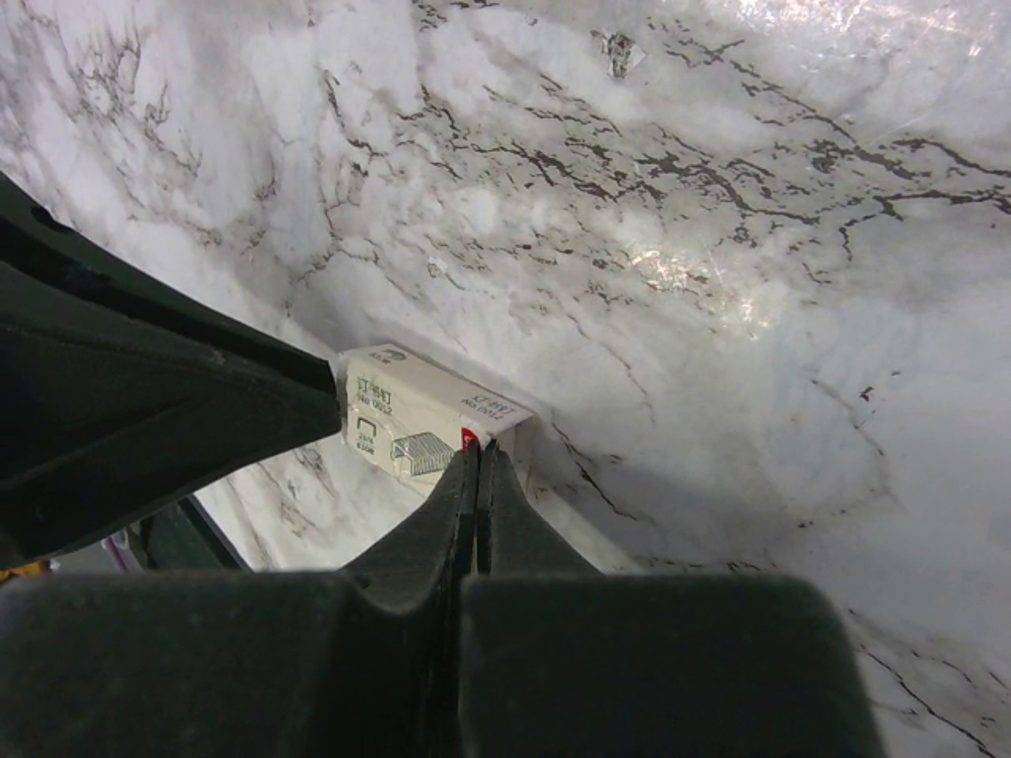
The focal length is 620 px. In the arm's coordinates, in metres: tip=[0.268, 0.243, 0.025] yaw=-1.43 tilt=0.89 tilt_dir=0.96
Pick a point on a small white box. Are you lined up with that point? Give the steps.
Small white box: pixel (413, 411)
Where the gripper would land if lowered straight down: (517, 448)
Offset right in the image ≈ -0.021 m
Offset up in the image ≈ 0.009 m
Image right, in the arm's axes = (cos(yaw), sin(yaw)) = (cos(-1.43), sin(-1.43)) = (0.140, -0.990)
Image up, in the arm's axes = (-sin(yaw), cos(yaw)) = (0.990, 0.140)
Move = offset right × image right + offset up × image up = -0.021 × (0.140, -0.990) + 0.009 × (0.990, 0.140) = (0.006, 0.022) m
New position = tip + move = (0.268, 0.243) + (0.006, 0.022) = (0.274, 0.265) m
Length of the move = √(0.006² + 0.022²) = 0.023 m
Lined up (within 0.02 m)? 0.023 ≥ 0.02, so no
